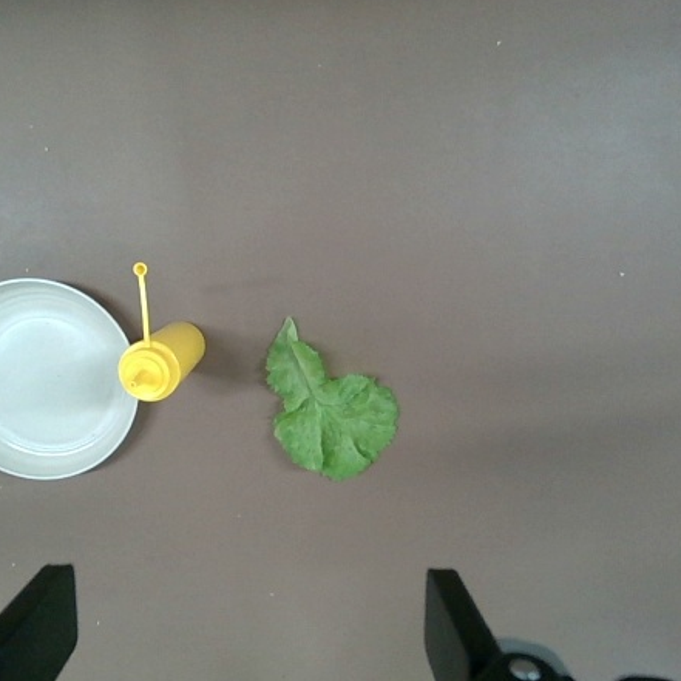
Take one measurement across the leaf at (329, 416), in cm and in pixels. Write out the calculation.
True span ≈ 14.0 cm
Endpoints: (267, 372), (379, 452)
Span in the image = sqrt((379 - 267)^2 + (452 - 372)^2) = 138 px
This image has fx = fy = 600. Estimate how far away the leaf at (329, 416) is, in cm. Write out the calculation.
Depth = focal length * true span / span in the image = 600 * 14.0 / 138 = 60.9 cm
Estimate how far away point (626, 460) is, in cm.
61.3
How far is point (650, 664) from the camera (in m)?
0.66
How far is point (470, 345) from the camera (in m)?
0.59
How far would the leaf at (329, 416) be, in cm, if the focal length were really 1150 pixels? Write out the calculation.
Depth = focal length * true span / span in the image = 1150 * 14.0 / 138 = 116.7 cm
